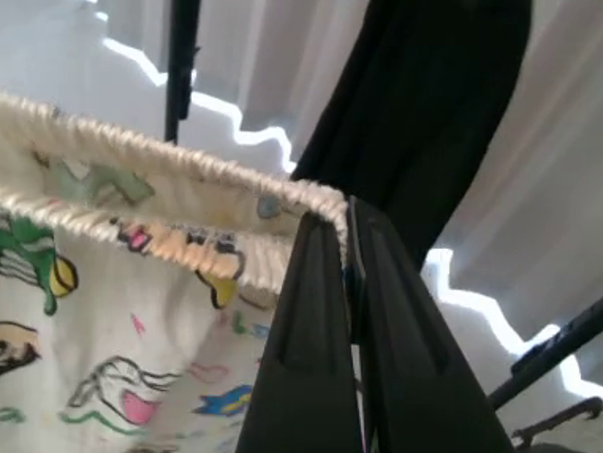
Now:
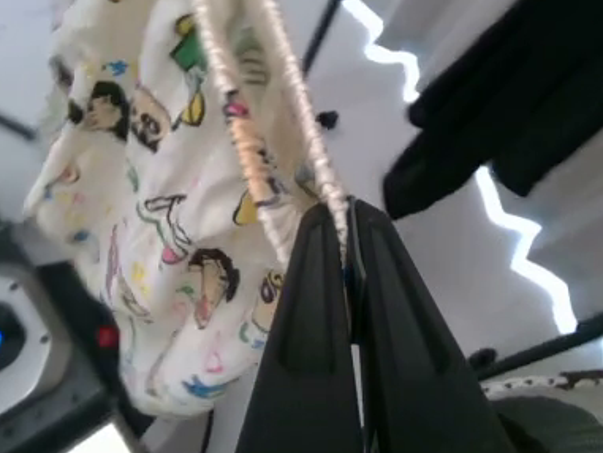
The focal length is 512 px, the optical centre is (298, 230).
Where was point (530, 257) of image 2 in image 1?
[453, 285]
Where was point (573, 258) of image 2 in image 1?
[493, 276]
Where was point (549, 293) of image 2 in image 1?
[484, 315]
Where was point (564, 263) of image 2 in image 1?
[486, 282]
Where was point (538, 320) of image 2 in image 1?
[485, 346]
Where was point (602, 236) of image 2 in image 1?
[508, 245]
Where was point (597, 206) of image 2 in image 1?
[493, 220]
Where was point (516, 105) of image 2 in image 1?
[370, 193]
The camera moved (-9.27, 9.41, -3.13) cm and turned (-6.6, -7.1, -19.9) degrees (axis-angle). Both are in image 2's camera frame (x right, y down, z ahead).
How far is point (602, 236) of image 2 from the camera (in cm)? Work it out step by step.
Match in image 1: (508, 245)
Lens distortion: small
With the camera's turn undone = (508, 245) rotated by (6.6, 7.1, 19.9) degrees = (575, 272)
Parallax in y = 272 - 236 = 36 px
Pixels from centre = 272 - 230 = 42 px
Depth = (focal length · move down - pixels from centre · move ahead) / parallax = (512 · 9.41 - 42 · (-3.13)) / 36 = (4817.92 - (-131.46)) / 36 = 4949.38 / 36 = 137.5 cm
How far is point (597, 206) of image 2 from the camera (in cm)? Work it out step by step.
Match in image 1: (493, 220)
Lens distortion: small
With the camera's turn undone = (493, 220) rotated by (6.6, 7.1, 19.9) degrees = (570, 242)
Parallax in y = 242 - 206 = 36 px
Pixels from centre = 242 - 230 = 12 px
Depth = (focal length · move down - pixels from centre · move ahead) / parallax = (512 · 9.41 - 12 · (-3.13)) / 36 = (4817.92 - (-37.56)) / 36 = 4855.48 / 36 = 134.9 cm
